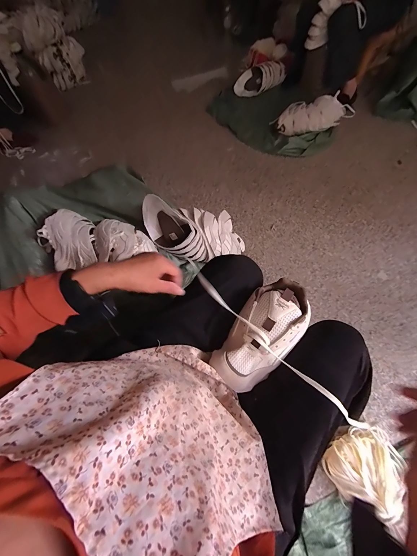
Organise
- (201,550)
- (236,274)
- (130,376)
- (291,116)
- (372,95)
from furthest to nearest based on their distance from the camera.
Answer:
(372,95)
(291,116)
(236,274)
(130,376)
(201,550)

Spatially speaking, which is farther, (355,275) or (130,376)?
(355,275)

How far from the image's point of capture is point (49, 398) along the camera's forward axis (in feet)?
0.70

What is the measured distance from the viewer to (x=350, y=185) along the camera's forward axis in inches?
44.77

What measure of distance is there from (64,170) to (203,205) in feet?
2.56

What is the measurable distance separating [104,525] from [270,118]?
1.70 m

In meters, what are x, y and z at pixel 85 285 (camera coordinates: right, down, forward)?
(-0.179, 0.011, 0.349)

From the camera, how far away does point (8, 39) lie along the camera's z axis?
1039 mm

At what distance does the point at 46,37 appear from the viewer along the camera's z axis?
1.37 meters

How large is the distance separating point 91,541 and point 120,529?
0.91 inches

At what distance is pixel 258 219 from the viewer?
108.4cm

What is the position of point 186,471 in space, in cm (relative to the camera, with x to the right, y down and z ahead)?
(-2.0, 17.7, 21.9)

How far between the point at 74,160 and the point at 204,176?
2.328ft

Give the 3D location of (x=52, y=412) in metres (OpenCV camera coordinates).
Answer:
(-0.131, 0.113, 0.202)

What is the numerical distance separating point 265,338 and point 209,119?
1516 mm

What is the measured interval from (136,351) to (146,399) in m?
0.16

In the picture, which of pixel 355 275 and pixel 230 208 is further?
pixel 230 208

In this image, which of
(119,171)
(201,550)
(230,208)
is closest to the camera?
(201,550)

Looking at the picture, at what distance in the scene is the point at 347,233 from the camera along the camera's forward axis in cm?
101.9

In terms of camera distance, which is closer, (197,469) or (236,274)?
(197,469)

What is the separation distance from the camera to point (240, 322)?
425 mm

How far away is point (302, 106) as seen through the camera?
4.104 feet

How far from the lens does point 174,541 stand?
0.17m
